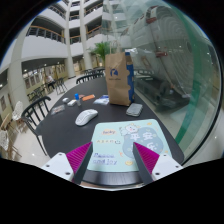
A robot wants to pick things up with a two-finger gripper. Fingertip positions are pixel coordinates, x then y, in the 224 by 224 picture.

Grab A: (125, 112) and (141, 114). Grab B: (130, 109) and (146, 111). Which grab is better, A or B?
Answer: A

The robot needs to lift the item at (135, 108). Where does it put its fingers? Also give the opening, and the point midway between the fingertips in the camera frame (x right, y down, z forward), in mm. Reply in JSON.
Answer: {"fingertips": [[125, 113], [142, 111]], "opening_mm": 87, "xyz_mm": [107, 4, 414]}

